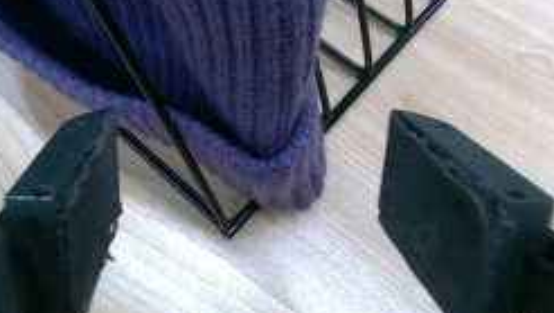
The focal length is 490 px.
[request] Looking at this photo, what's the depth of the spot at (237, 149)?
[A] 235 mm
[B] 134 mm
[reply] B
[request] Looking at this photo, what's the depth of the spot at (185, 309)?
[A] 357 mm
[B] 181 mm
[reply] B
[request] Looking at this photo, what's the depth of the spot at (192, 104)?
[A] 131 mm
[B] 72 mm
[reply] A
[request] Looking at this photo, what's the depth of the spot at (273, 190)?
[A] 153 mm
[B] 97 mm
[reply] A
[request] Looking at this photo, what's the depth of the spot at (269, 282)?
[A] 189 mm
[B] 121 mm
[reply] A
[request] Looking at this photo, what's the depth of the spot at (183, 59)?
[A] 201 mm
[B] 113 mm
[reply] B
